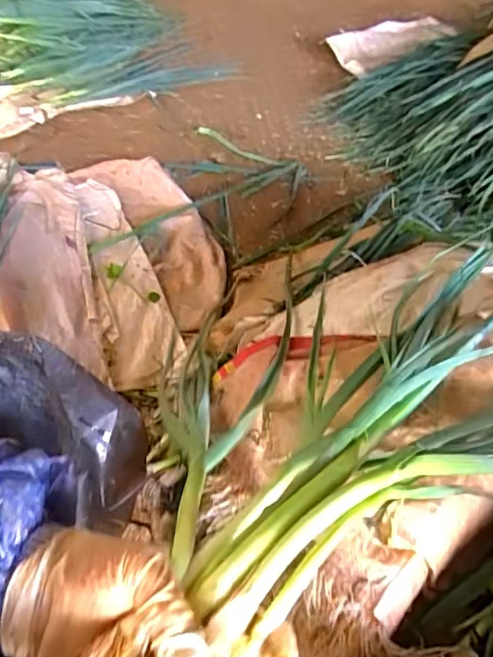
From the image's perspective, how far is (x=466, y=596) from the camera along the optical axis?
1.745 ft

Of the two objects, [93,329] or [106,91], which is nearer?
[93,329]

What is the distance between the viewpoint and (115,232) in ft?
3.40

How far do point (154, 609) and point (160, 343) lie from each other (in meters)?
0.65

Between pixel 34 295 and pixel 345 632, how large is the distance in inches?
27.25

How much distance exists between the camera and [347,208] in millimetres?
1190

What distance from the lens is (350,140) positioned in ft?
4.44

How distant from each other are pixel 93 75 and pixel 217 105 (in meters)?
0.36

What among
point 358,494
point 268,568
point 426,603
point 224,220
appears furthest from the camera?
point 224,220

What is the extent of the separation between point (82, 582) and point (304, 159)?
3.932ft

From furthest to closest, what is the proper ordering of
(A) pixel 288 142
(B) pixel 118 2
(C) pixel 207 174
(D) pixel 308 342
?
(B) pixel 118 2, (A) pixel 288 142, (C) pixel 207 174, (D) pixel 308 342

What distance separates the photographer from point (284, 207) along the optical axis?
1165mm

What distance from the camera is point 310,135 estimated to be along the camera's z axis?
53.86 inches

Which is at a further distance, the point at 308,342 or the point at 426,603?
the point at 308,342

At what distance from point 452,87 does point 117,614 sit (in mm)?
1316

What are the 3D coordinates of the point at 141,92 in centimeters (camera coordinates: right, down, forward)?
(-28.9, -64.4, 139.8)

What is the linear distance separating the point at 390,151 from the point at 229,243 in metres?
0.52

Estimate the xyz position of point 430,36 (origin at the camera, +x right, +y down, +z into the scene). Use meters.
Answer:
(0.490, -0.788, 1.453)

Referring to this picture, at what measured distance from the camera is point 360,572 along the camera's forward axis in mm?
454

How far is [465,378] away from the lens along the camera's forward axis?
22.94 inches

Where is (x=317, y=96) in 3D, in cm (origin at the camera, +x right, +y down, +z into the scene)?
(19.1, -64.1, 146.2)

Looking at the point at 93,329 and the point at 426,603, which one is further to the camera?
the point at 93,329

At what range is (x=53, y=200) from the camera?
1031mm
